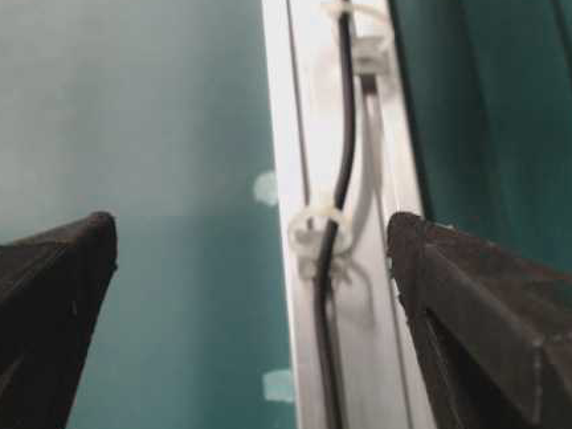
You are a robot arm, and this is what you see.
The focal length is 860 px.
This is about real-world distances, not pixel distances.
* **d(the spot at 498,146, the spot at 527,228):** 4.6 cm
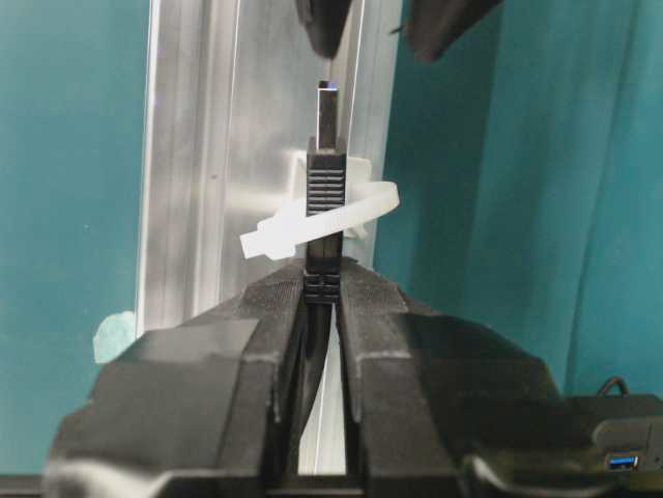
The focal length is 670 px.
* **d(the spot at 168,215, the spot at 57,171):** 3.7 cm
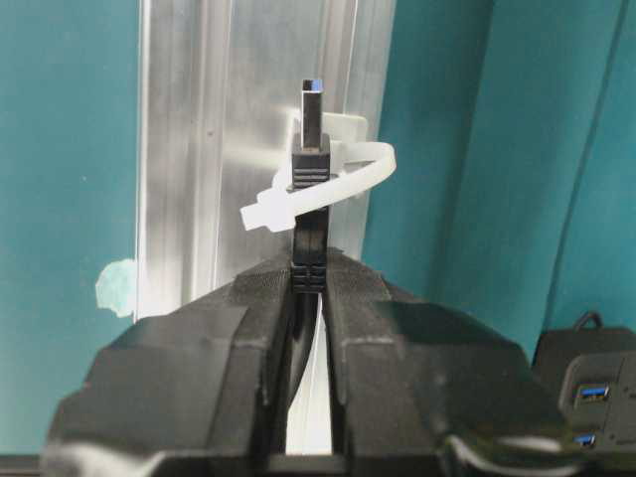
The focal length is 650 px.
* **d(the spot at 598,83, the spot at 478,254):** 7.0 cm
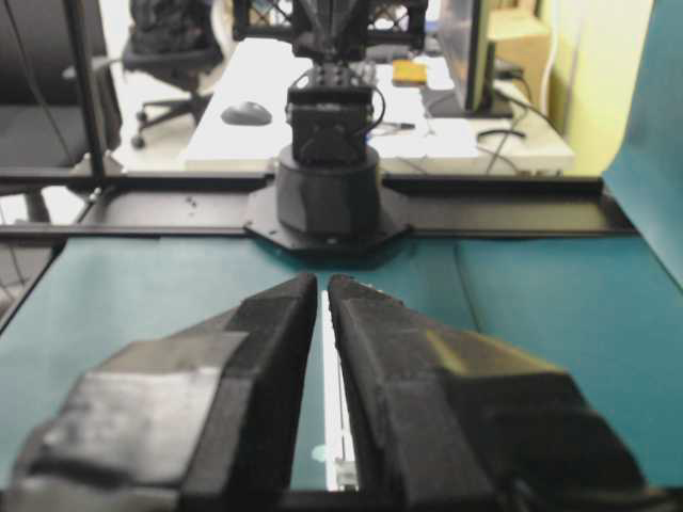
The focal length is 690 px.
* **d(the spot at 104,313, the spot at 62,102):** 180.3 cm
